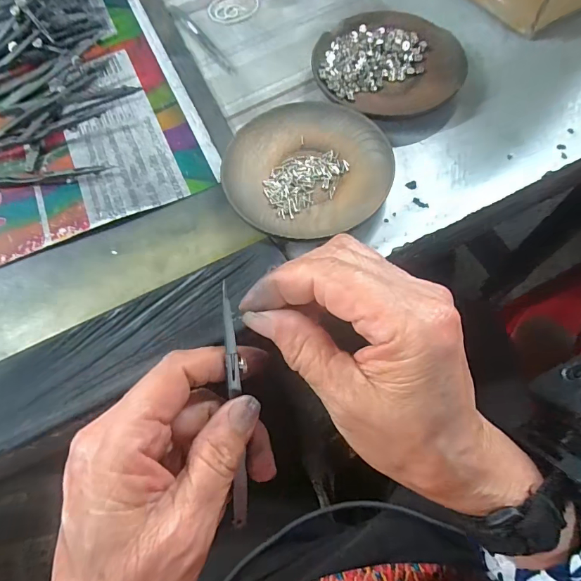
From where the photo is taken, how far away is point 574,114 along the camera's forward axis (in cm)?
29.9

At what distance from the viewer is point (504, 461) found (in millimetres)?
166

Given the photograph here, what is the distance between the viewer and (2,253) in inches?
10.45

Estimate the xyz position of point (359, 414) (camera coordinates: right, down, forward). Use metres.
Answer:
(0.026, 0.046, 0.147)

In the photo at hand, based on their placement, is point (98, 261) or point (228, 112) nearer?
point (98, 261)

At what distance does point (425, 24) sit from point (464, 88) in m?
0.07

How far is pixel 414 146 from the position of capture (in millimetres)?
293

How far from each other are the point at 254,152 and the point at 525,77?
23.0cm

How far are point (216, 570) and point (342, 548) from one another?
0.10m

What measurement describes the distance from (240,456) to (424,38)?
341mm

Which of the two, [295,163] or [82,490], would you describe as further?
[295,163]

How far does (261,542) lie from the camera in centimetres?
31.7

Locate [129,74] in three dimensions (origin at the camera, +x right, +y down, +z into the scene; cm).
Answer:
(-13.6, -18.3, 33.3)

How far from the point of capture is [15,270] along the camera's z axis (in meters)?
0.26

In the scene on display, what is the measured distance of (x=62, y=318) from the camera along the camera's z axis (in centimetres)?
24.7

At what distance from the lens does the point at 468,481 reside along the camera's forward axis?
152 mm

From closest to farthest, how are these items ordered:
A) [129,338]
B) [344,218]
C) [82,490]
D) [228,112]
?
[82,490] → [129,338] → [344,218] → [228,112]

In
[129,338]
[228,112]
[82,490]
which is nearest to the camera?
[82,490]

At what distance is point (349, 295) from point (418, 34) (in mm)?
290

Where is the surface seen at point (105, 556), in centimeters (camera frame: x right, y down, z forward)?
(-6.1, 8.8, 13.0)

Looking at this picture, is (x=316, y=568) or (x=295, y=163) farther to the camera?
(x=316, y=568)

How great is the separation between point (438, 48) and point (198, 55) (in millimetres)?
200

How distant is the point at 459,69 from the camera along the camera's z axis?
0.30 meters
